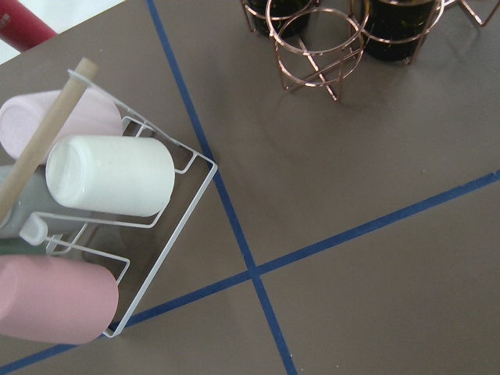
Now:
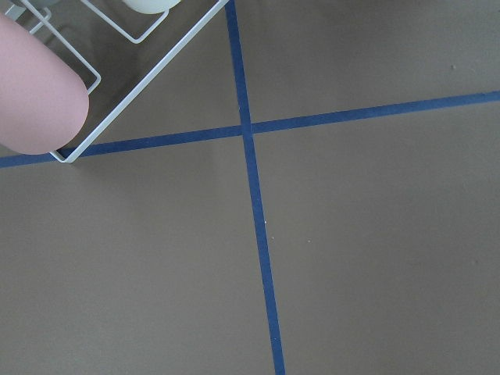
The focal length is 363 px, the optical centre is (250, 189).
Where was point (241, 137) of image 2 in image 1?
[250, 281]
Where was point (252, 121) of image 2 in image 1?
[256, 264]
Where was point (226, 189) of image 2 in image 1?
[249, 331]
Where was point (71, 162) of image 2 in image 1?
[119, 334]
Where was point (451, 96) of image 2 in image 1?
[430, 197]
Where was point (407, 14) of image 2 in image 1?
[365, 139]
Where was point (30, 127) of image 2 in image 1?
[74, 331]
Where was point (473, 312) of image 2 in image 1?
out of view
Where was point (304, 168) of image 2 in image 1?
[312, 296]
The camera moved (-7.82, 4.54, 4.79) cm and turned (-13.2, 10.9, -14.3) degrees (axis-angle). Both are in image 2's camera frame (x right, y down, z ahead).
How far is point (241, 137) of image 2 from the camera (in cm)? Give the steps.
Same point in image 1: (250, 281)
Lens distortion: small
Corrected for the turn = (250, 281) rotated by (13.2, -10.9, 14.3) degrees = (169, 186)
Parallax in x = 169 - 241 = -72 px
Pixels from centre = 169 - 250 = -81 px
Depth = (focal length * move right - pixels from centre * move ahead) / parallax = (363 * (-7.82) - (-81) * 4.79) / (-72) = (-2838.66 - (-387.99)) / (-72) = -2450.67 / (-72) = 34.0 cm
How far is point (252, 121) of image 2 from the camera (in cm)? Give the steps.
Same point in image 1: (256, 264)
Lens distortion: small
Corrected for the turn = (256, 264) rotated by (13.2, -10.9, 14.3) degrees = (179, 171)
Parallax in x = 179 - 252 = -73 px
Pixels from centre = 179 - 250 = -71 px
Depth = (focal length * move right - pixels from centre * move ahead) / parallax = (363 * (-7.82) - (-71) * 4.79) / (-73) = (-2838.66 - (-340.09)) / (-73) = -2498.57 / (-73) = 34.2 cm
